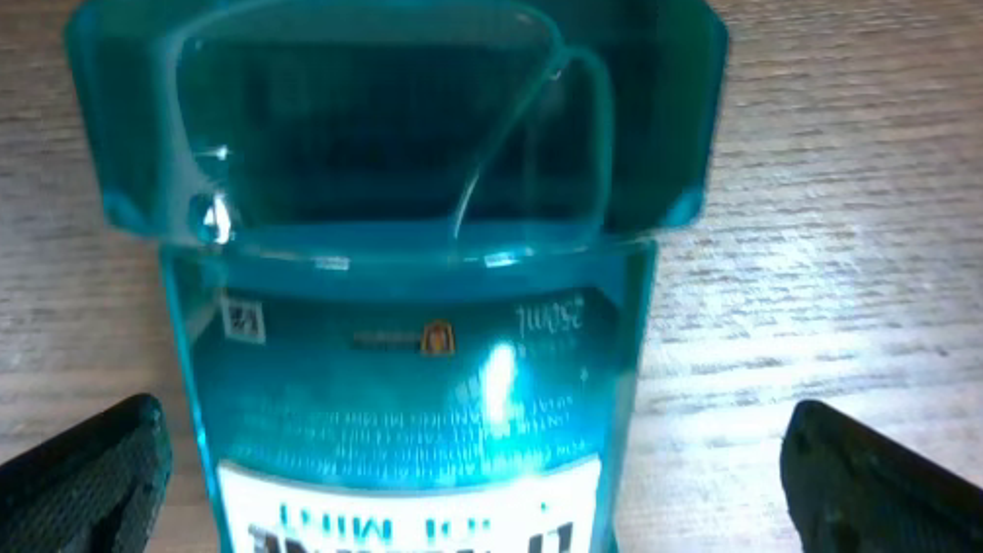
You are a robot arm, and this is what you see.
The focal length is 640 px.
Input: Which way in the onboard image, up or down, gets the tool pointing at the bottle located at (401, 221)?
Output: Up.
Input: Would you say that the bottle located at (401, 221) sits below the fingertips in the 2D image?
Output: No.
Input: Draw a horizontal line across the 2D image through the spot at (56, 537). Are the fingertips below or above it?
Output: Above.
